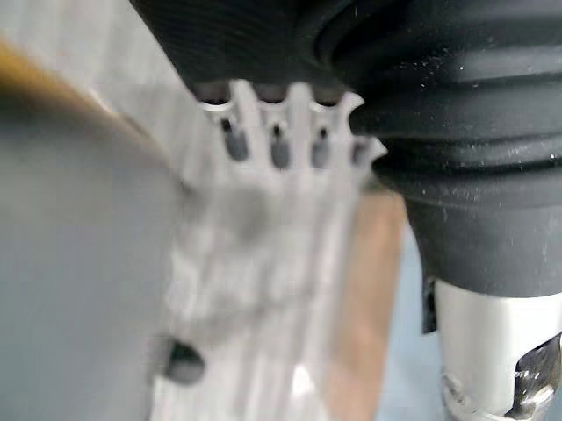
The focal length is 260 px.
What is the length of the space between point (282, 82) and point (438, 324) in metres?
0.107

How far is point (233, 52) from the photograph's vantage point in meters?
0.081

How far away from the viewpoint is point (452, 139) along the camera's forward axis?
5.4 centimetres

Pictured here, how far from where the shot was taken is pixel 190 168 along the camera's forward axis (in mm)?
530

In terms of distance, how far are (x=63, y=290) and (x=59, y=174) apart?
0.044 meters

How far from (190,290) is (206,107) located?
498mm

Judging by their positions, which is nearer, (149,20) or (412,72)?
(412,72)

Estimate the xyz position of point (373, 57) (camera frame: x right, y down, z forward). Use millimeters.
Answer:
(18, -35, 58)

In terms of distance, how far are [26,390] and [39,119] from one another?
0.097m

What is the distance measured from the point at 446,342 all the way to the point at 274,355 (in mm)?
611

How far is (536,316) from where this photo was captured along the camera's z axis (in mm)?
65

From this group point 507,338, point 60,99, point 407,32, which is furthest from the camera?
point 60,99

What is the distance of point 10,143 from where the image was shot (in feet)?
0.293

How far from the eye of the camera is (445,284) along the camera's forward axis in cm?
8.2

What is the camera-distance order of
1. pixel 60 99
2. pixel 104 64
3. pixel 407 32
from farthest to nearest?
1. pixel 104 64
2. pixel 60 99
3. pixel 407 32

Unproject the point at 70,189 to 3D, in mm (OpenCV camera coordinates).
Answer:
(-85, -11, 103)

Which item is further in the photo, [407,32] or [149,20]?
[149,20]

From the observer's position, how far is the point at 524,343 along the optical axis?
0.074 metres

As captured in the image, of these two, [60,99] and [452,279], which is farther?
[60,99]

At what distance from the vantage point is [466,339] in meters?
0.086

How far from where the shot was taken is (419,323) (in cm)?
42.2

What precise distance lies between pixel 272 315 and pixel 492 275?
602 mm

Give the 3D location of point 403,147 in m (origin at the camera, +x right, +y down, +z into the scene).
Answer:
(0.031, -0.019, 0.071)
